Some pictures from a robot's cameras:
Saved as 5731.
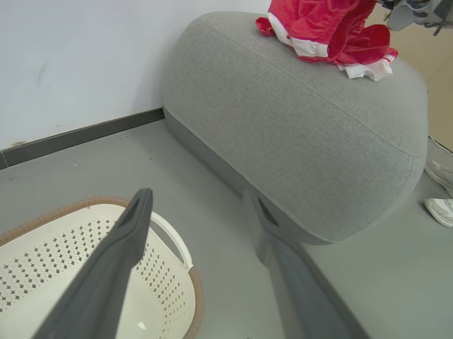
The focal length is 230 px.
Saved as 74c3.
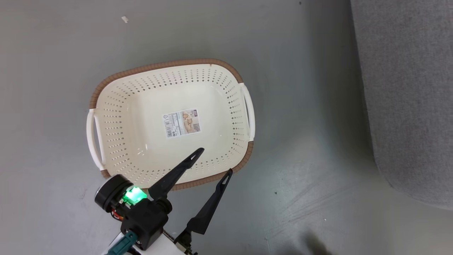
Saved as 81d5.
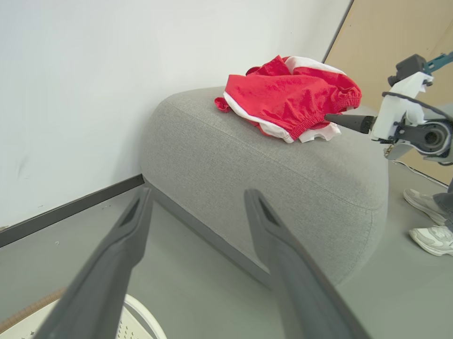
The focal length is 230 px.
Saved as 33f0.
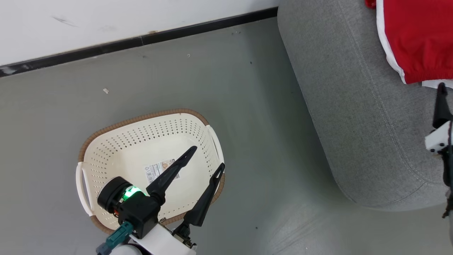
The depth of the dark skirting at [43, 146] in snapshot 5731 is 0.471 m.
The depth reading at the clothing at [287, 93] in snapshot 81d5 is 0.443 m.
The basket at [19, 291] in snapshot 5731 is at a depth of 0.292 m.
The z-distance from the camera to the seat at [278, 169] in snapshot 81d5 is 0.426 m.
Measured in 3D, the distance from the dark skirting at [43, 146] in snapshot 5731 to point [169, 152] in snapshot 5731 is 0.298 m.
